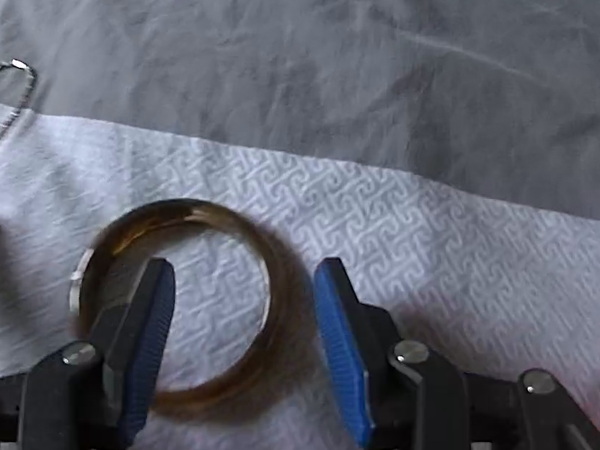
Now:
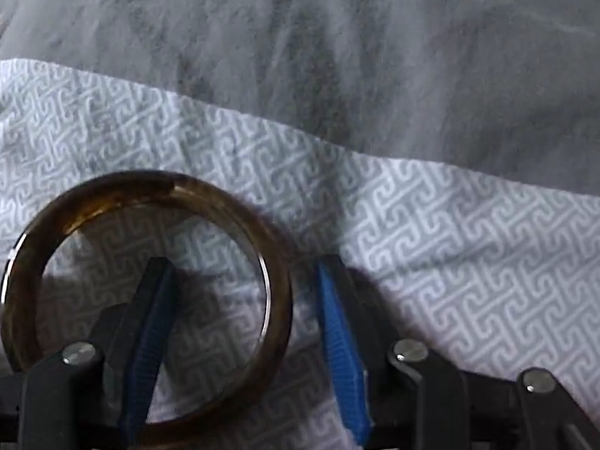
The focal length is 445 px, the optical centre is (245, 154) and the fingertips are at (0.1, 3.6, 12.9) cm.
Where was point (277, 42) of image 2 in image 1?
[275, 93]
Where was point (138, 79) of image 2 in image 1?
[168, 130]
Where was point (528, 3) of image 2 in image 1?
[477, 50]
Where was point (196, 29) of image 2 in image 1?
[212, 87]
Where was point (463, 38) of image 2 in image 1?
[421, 79]
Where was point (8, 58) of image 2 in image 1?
[57, 114]
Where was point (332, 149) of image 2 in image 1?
[319, 162]
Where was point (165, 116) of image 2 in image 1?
[190, 156]
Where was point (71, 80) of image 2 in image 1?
[114, 132]
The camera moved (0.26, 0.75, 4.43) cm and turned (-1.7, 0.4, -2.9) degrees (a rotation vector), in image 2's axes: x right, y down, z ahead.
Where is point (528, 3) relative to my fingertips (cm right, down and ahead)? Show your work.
In image 1: (477, 50)
Lens distortion: too large to triangulate
Depth ≈ 13.0 cm
Right of the camera ≈ 10.2 cm
Down from the camera ≈ -5.4 cm
Offset = (right, down, depth) − fingertips = (10.2, -5.4, 13.0) − (0.1, 3.6, 12.9) = (10.1, -9.0, 0.1) cm
If I closed now, would that point be between the fingertips? no
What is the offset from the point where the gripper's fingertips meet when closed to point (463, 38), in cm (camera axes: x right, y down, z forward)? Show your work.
In image 1: (421, 79)
Lens distortion: too large to triangulate
Depth ≈ 12.2 cm
Right of the camera ≈ 6.7 cm
Down from the camera ≈ -3.6 cm
Offset = (right, down, depth) − fingertips = (6.7, -3.6, 12.2) − (0.1, 3.6, 12.9) = (6.6, -7.2, -0.7) cm
If I closed now, would that point be between the fingertips? no
